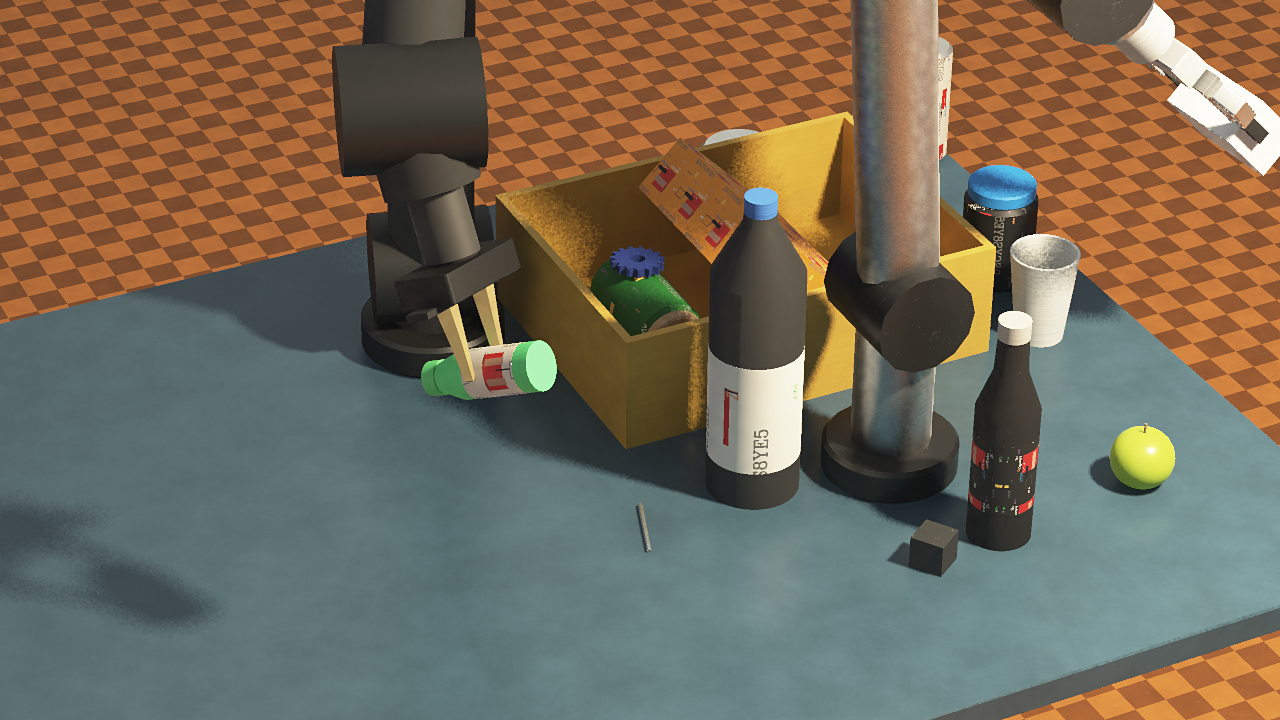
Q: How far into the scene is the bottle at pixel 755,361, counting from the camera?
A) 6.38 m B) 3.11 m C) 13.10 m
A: B)
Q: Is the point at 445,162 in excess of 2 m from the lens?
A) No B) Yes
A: B)
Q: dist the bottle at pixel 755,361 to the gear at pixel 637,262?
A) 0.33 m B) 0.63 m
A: A)
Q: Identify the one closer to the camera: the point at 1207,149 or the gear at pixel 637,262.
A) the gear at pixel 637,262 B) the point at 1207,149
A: A)
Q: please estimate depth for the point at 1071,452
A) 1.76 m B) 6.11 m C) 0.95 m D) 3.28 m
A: D)
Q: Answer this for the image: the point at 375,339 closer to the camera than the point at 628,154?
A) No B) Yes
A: B)
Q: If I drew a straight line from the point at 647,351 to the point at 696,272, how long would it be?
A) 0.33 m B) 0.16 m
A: A)
